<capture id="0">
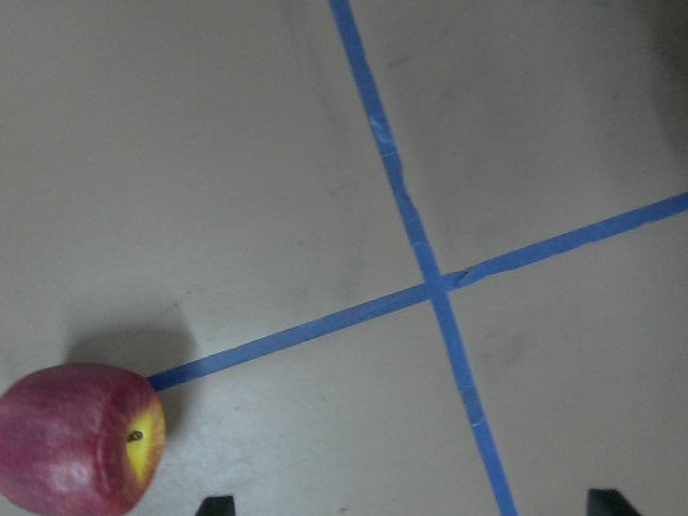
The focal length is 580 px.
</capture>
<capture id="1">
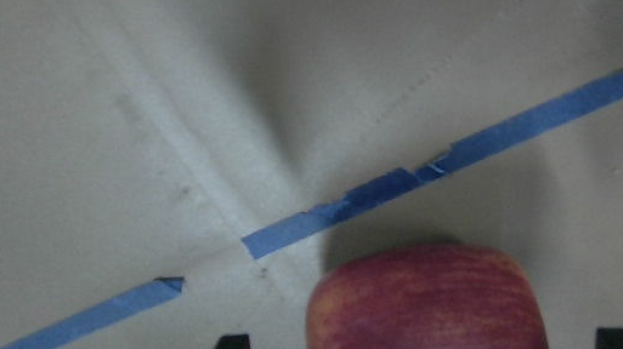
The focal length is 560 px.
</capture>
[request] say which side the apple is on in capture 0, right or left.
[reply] left
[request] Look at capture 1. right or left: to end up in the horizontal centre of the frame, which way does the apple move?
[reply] left
